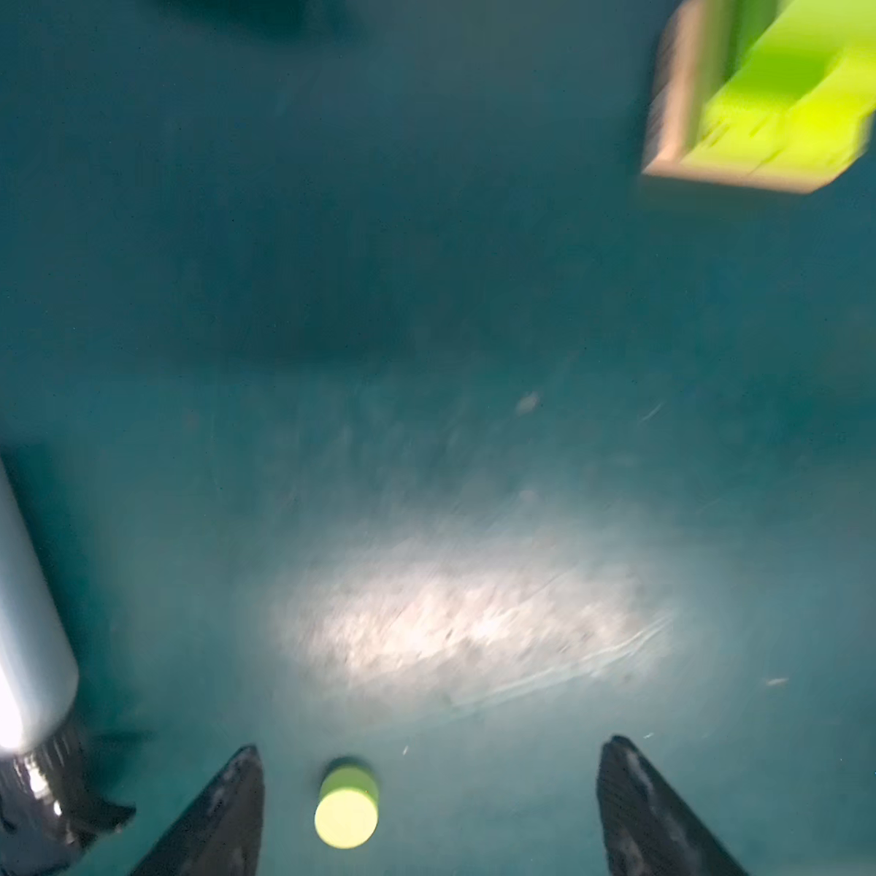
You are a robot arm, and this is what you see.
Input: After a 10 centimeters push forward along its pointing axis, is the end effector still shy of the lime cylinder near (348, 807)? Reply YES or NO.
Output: NO
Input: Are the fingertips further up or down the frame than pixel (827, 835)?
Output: up
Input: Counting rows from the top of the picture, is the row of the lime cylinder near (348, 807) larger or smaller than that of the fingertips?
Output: larger
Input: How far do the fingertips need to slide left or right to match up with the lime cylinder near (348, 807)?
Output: 1.5 inches left
